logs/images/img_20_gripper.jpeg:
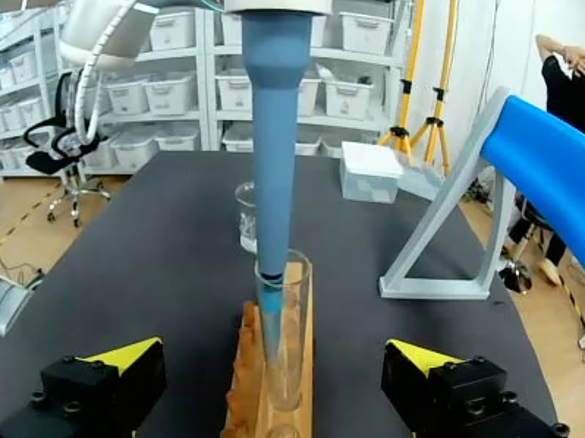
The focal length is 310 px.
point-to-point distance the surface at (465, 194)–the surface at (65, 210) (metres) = 3.09
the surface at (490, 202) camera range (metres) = 2.14
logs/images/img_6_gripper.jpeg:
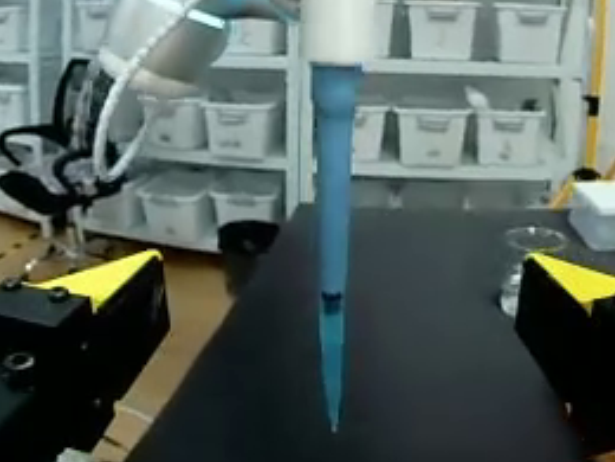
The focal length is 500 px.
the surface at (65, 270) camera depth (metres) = 2.09
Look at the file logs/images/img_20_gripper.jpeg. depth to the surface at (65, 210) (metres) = 1.79
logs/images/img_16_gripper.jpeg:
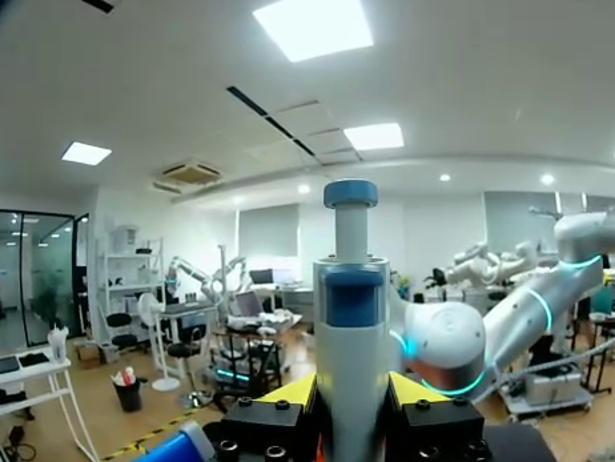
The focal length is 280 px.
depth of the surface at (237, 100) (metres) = 2.28
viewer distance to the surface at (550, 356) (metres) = 1.35
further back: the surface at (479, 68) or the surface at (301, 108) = surface at (301, 108)
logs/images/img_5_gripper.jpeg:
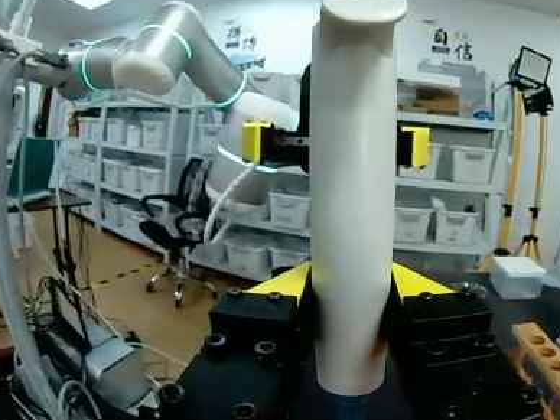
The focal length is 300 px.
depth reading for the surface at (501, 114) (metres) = 1.85
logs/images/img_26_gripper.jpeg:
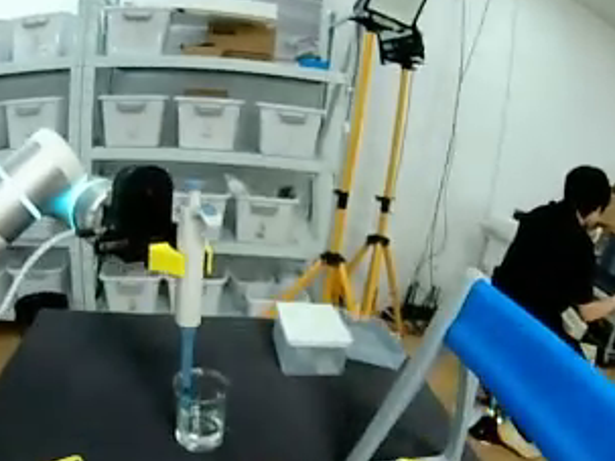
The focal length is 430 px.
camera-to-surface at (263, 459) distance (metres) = 0.45
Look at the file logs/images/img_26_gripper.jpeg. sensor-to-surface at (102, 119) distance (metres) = 1.78
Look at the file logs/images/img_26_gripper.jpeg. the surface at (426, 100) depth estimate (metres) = 2.49
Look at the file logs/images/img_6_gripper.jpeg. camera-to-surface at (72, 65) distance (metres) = 1.95
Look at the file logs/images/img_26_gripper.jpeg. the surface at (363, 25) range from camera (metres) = 1.67
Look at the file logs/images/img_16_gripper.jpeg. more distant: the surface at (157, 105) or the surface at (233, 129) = surface at (233, 129)
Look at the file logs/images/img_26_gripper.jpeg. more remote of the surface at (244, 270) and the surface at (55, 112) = surface at (244, 270)
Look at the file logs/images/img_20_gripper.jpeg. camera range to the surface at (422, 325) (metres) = 0.33
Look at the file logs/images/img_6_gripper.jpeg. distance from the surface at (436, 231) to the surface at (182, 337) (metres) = 1.27
